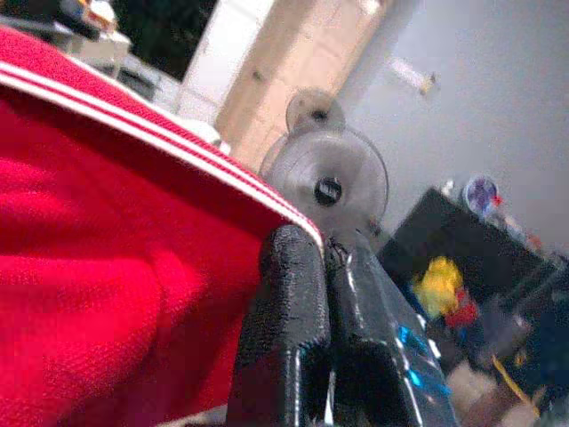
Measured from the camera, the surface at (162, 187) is 9.5 cm away.
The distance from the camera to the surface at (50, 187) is 9.1 cm.
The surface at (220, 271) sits 10.0 cm from the camera.
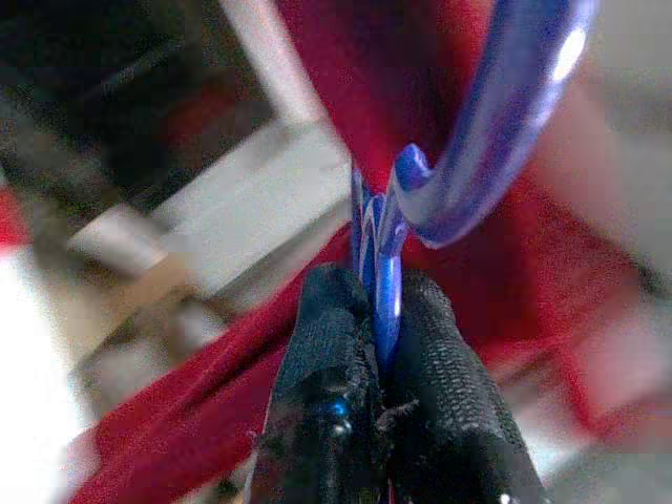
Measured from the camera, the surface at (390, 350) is 6.6 cm away.
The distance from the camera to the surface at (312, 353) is 6.2 cm.
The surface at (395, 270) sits 7.3 cm from the camera.
